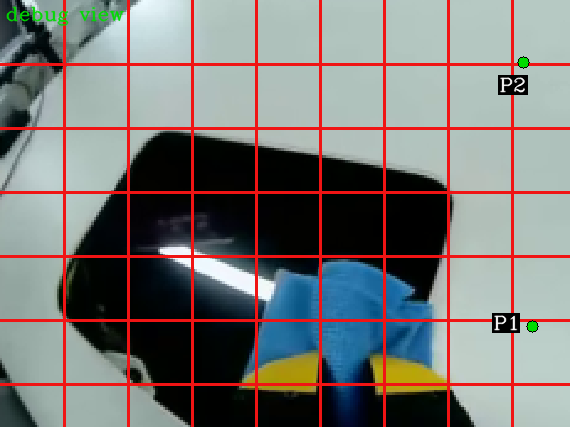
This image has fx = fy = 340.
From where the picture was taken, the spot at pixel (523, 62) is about 189 millimetres away.
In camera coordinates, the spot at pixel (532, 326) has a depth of 109 millimetres.
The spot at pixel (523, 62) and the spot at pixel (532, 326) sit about 200 millimetres from each other.
